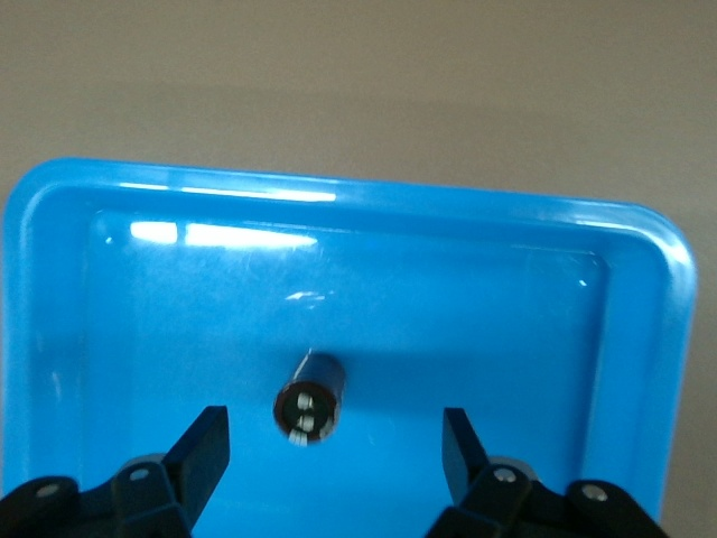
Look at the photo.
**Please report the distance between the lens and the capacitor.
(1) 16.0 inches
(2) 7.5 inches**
(2)

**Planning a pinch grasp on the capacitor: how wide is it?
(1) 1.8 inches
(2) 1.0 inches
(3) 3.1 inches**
(2)

